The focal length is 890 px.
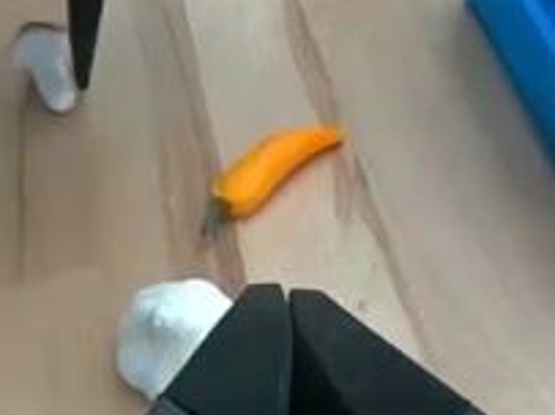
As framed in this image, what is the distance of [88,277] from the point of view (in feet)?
0.948

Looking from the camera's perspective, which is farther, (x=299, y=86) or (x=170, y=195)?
(x=299, y=86)

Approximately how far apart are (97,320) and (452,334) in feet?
0.355

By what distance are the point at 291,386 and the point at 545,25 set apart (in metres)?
0.209

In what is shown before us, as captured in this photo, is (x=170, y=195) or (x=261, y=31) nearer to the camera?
(x=170, y=195)

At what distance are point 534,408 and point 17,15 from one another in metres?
0.265

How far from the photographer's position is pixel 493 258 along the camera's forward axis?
0.282 metres

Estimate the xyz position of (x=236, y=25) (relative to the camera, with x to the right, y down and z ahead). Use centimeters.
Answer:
(-1.7, -7.5, 36.3)

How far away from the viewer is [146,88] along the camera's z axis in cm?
34.3

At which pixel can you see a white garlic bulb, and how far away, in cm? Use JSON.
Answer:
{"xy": [170, 328], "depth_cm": 24.4}

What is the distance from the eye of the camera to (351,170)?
310 millimetres

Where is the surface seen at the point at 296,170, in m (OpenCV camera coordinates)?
(0.006, -0.013, 0.311)

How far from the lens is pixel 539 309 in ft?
0.885

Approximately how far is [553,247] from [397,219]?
4.8 centimetres

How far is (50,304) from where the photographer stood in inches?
11.14

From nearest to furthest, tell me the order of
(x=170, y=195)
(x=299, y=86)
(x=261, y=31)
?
1. (x=170, y=195)
2. (x=299, y=86)
3. (x=261, y=31)

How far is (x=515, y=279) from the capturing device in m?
0.277

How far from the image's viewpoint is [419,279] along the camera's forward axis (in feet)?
0.916
